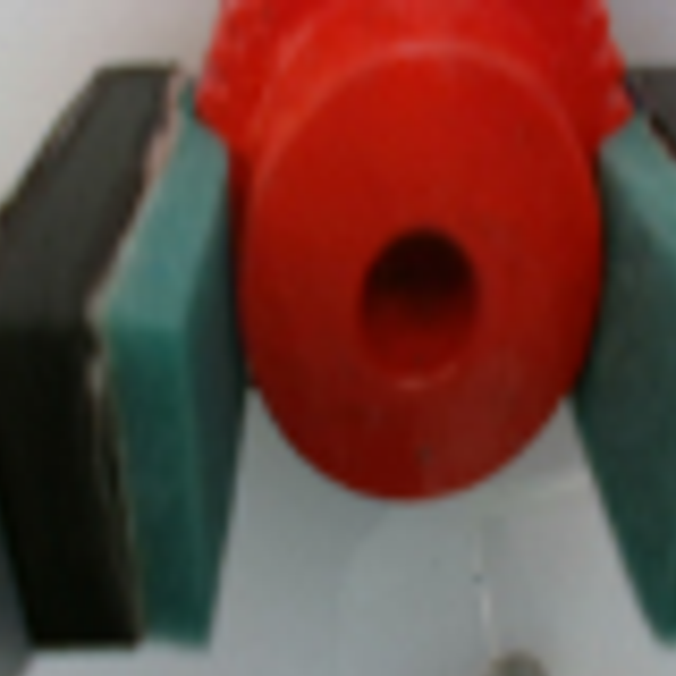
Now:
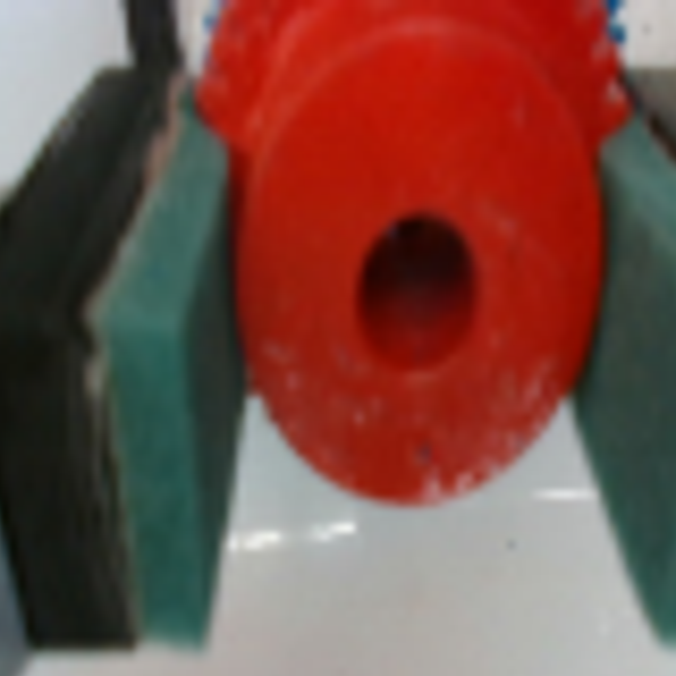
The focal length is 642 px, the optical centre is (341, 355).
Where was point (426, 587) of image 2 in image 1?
out of view
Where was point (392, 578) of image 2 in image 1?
out of view
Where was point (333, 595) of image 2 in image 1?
out of view
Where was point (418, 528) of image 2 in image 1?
out of view
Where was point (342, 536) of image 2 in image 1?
out of view
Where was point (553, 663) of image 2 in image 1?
out of view
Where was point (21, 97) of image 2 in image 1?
out of view
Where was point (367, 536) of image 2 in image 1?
out of view
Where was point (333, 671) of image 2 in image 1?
out of view
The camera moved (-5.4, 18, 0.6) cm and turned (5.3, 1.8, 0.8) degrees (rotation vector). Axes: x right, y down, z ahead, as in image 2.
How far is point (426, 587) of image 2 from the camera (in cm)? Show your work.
Match in image 1: out of view, so can't triangulate
Depth by eye ≈ 36.9 cm
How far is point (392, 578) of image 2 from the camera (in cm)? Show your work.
Match in image 1: out of view, so can't triangulate
Depth by eye ≈ 36.8 cm
